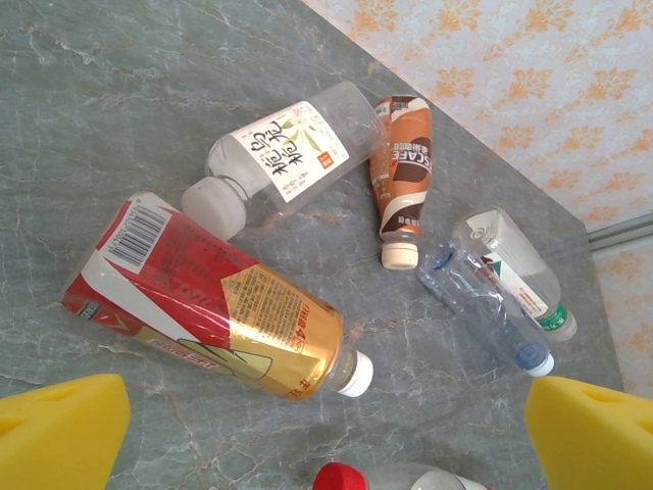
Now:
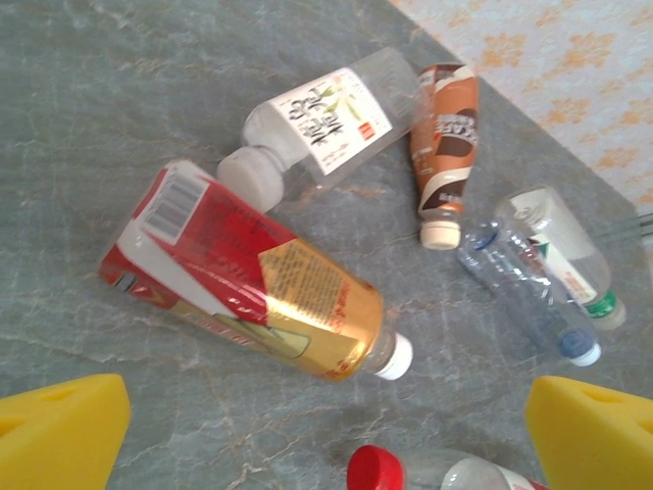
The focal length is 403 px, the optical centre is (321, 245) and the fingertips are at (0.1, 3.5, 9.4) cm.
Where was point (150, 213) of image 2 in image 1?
[114, 244]
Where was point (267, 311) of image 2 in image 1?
[230, 335]
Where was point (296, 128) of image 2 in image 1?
[258, 158]
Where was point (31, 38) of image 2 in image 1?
out of view
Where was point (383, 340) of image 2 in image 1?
[344, 358]
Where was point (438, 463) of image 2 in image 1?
[402, 478]
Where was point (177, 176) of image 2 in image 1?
[140, 207]
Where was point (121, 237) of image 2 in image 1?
[86, 267]
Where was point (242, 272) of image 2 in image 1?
[204, 297]
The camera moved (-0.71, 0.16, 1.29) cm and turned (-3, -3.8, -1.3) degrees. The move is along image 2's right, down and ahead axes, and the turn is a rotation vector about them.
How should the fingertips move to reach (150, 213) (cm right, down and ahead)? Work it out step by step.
In image 1: (114, 244)
Lens distortion: small
Corrected for the turn = (114, 244) rotated by (3, 3.8, 1.3) degrees = (147, 219)
Shift in y = 219 - 213 = 6 px, too small to triangulate
Depth ≈ 16.7 cm
Right of the camera = (x - centre x) × depth / focal length = (150 - 321) × 16.7 / 403 = -7.1 cm
Down from the camera = (y - centre y) × depth / focal length = (213 - 245) × 16.7 / 403 = -1.3 cm
Offset = (right, down, depth) - fingertips = (-7.1, -1.3, 16.7) - (0.1, 3.5, 9.4) = (-7.2, -4.8, 7.3) cm
Between the fingers? no
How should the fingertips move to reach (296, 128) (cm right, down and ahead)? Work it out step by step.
In image 1: (258, 158)
Lens distortion: small
Corrected for the turn = (258, 158) rotated by (3, 3.8, 1.3) degrees = (287, 135)
Shift in x = 287 - 296 = -9 px, too small to triangulate
Depth ≈ 24.6 cm
Right of the camera = (x - centre x) × depth / focal length = (296 - 321) × 24.6 / 403 = -1.5 cm
Down from the camera = (y - centre y) × depth / focal length = (128 - 245) × 24.6 / 403 = -7.1 cm
Offset = (right, down, depth) - fingertips = (-1.5, -7.1, 24.6) - (0.1, 3.5, 9.4) = (-1.6, -10.6, 15.2) cm
Between the fingers? no
